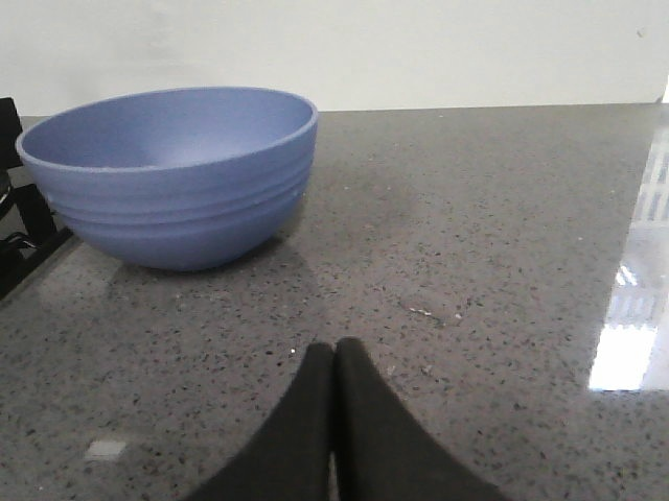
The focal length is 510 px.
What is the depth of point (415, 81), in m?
0.54
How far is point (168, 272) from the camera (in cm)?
27.9
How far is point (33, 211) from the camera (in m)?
0.35
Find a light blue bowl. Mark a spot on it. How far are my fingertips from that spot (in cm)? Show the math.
Where the fingertips would meet: pixel (341, 378), depth: about 11.7 cm
Light blue bowl: pixel (172, 180), depth: about 21.1 cm
Forward = object depth - fingertip depth = 21.1 - 11.7 = 9.4 cm
Right of the fingertips: about -6.9 cm
Down from the fingertips: about -5.6 cm
Straight-line distance = sqrt(forward^2 + right^2 + down^2) = sqrt(9.4^2 + (-6.9)^2 + (-5.6)^2) = 12.9 cm
